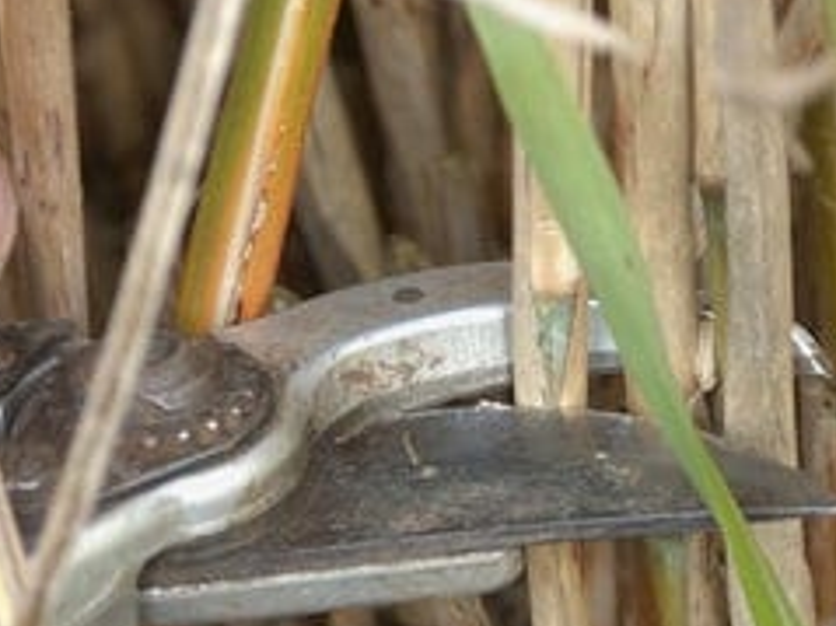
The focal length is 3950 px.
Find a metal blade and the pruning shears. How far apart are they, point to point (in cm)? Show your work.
Metal blade: at (456, 512), depth ≈ 41.5 cm
Pruning shears: at (278, 480), depth ≈ 41.5 cm
Gap in the image plane ≈ 1.9 cm
Depth gap = 41.5 - 41.5 = 0.0 cm
Straight-line distance = √(gap in the image plane² + depth gap²) = √(1.9² + 0.0²) = 1.9 cm
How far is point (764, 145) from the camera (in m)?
0.407
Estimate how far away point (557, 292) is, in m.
0.421
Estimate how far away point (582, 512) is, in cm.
41.3
